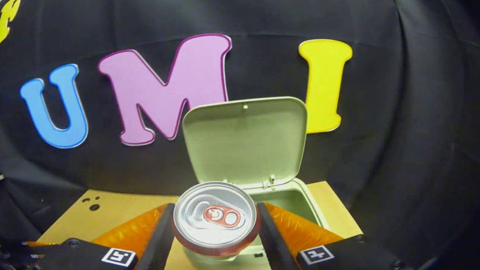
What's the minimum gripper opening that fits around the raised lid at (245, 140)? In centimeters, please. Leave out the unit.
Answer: 19.3
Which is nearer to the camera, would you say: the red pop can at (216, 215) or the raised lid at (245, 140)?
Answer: red pop can
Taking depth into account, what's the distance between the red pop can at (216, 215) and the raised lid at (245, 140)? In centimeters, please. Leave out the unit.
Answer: 19.0
